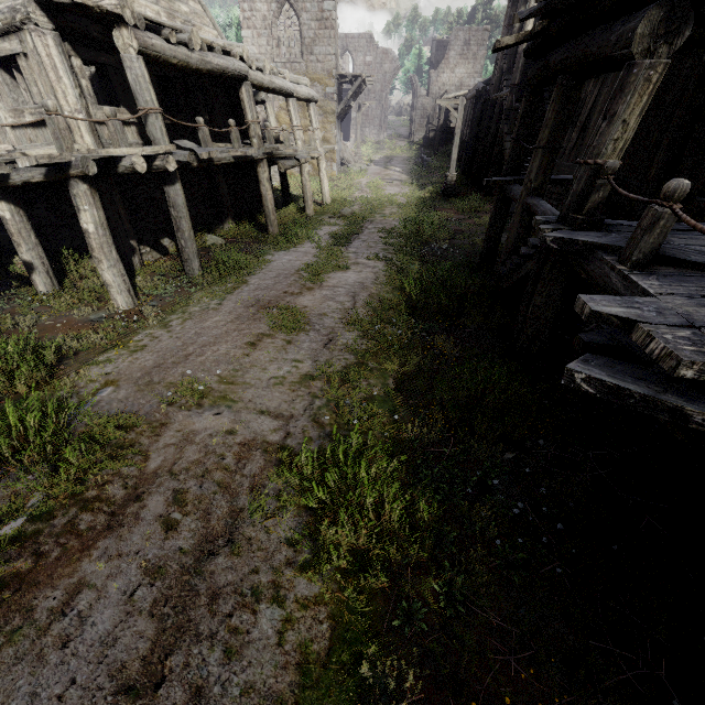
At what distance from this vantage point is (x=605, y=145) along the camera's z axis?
14.3 feet

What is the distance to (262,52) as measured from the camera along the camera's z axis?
23234mm

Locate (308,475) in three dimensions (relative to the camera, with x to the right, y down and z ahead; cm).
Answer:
(-44, 123, 353)

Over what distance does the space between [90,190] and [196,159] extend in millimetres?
3156

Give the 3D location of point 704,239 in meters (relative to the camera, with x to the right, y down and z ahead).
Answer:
(4.25, -1.36, 4.26)

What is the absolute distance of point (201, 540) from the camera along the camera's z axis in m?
2.99

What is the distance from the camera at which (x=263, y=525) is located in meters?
3.10

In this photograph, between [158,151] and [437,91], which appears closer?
[158,151]

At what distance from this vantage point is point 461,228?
14.4m

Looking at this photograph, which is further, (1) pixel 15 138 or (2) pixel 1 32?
(1) pixel 15 138

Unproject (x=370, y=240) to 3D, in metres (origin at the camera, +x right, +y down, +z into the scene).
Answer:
(0.62, -3.82, 12.04)

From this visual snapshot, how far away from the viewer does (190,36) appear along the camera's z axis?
862 cm

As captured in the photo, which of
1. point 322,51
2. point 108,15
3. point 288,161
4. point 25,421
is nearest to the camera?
point 25,421

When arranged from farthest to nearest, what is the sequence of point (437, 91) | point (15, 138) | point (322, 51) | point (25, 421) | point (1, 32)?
1. point (437, 91)
2. point (322, 51)
3. point (15, 138)
4. point (1, 32)
5. point (25, 421)

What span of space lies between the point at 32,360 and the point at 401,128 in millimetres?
63718

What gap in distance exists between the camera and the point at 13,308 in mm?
7293

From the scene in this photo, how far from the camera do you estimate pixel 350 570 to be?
2.89 meters

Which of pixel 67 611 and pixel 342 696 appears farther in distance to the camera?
pixel 67 611

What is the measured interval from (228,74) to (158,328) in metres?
8.43

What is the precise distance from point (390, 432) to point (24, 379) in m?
5.28

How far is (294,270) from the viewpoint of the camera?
906cm

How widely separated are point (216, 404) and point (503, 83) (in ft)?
78.3

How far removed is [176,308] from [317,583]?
20.5 feet
